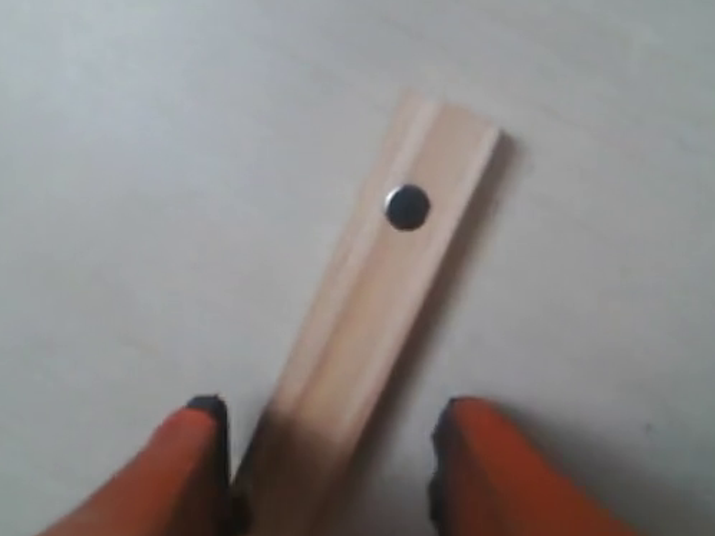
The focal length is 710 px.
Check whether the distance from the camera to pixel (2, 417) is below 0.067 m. No.
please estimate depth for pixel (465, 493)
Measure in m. 0.101
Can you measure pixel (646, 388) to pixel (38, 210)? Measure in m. 0.113
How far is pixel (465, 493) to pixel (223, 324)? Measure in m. 0.054
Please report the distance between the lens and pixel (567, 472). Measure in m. 0.122
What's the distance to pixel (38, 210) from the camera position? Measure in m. 0.133
